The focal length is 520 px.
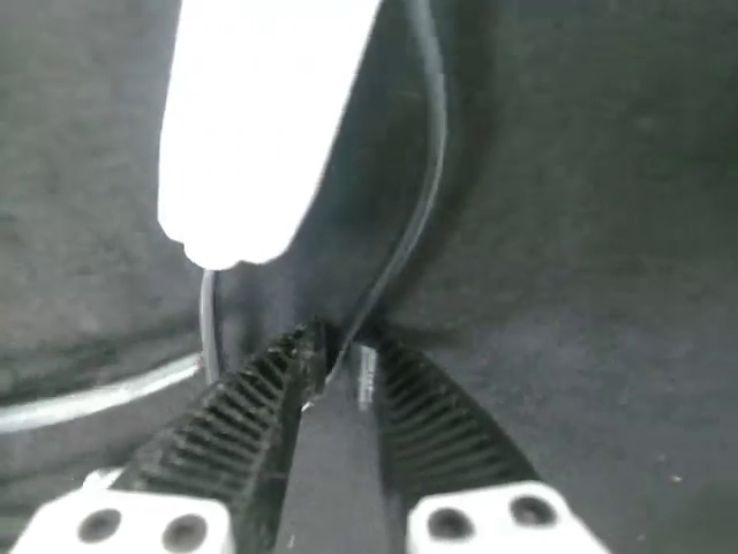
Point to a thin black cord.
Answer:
(426, 199)

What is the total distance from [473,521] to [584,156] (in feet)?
0.211

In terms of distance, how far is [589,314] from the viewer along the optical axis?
11.2cm

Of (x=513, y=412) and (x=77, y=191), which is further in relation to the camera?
(x=513, y=412)

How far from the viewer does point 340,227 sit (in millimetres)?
105

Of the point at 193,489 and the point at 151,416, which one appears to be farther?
the point at 151,416

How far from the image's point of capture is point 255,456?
8.9cm

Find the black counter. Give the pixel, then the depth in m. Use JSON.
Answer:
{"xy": [600, 173], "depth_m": 0.096}

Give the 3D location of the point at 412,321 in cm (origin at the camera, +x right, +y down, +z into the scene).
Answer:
(1.1, 1.1, 11.5)

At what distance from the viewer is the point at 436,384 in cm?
10.4

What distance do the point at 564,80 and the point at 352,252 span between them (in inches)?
1.95

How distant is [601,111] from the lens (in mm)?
91

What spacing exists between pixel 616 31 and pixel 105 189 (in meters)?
0.095

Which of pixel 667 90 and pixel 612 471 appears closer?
pixel 667 90

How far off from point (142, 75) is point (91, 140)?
1.6 cm

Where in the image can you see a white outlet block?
(260,115)

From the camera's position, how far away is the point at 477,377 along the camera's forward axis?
122 millimetres

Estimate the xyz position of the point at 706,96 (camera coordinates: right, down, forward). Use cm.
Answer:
(5.8, -2.9, 8.9)

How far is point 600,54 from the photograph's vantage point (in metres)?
0.087

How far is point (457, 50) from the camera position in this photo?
0.286 ft
